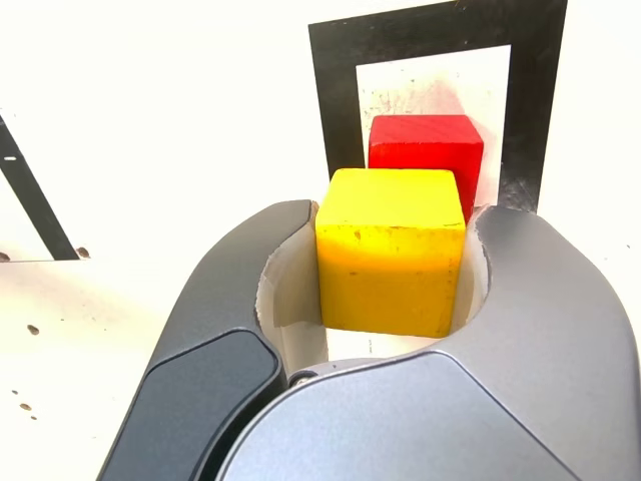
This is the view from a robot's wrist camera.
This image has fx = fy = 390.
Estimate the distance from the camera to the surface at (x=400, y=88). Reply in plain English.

It's roughly 16.7 cm from the lens.

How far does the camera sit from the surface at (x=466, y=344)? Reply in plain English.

I'd estimate 6.3 cm.

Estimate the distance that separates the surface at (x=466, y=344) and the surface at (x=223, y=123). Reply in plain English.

Roughly 16.0 cm in a straight line.

